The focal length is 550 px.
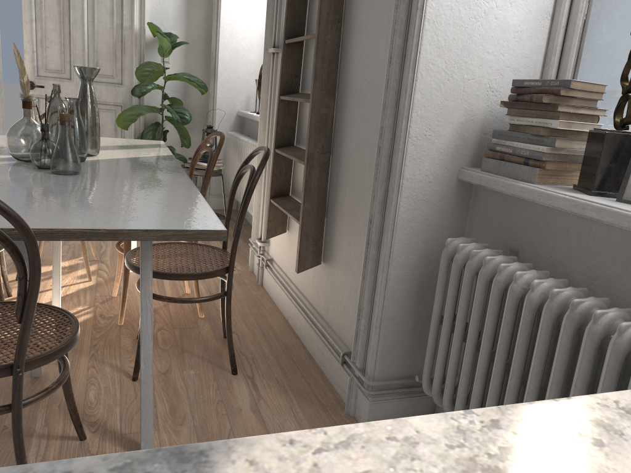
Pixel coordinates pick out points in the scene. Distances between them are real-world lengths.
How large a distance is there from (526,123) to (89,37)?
4.63m

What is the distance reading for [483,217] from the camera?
178 centimetres

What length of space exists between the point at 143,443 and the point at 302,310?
104 cm

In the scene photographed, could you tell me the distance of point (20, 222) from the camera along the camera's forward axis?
113 cm

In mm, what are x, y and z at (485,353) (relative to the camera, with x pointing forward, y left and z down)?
(1484, -461, 306)

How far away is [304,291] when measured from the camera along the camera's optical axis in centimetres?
263

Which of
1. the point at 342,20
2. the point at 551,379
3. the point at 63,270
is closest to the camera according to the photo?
the point at 551,379

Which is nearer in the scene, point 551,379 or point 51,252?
point 551,379

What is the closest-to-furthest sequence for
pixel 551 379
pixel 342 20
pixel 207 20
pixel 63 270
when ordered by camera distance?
pixel 551 379 → pixel 342 20 → pixel 63 270 → pixel 207 20

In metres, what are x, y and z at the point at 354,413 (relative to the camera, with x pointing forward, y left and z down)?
(2.02, -0.14, 0.64)

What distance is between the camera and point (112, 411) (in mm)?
1915

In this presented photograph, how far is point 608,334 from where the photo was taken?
3.77 feet

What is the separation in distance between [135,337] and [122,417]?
2.08 ft

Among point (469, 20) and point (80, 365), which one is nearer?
point (469, 20)

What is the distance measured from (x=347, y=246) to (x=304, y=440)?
6.08 feet

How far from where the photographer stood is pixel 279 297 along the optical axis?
2970 mm

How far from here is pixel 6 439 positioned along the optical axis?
5.64 ft

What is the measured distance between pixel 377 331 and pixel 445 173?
1.89 ft

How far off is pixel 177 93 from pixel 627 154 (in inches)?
180

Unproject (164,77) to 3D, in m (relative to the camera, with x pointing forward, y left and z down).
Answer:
(4.77, 1.32, -1.43)

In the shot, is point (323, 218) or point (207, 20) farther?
point (207, 20)

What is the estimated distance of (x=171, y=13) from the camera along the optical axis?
16.5 ft

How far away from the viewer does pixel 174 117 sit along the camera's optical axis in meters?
4.65
